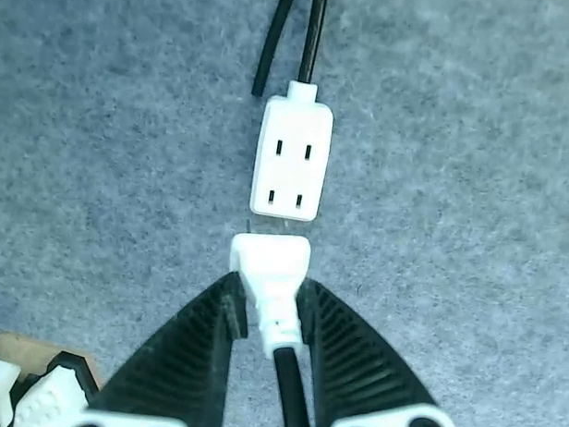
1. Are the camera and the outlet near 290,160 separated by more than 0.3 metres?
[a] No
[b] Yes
[a]
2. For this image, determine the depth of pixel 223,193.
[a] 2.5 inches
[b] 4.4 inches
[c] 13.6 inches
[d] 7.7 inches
[d]
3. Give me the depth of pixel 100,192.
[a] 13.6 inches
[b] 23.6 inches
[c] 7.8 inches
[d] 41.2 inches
[c]
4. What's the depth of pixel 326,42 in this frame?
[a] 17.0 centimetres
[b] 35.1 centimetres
[a]
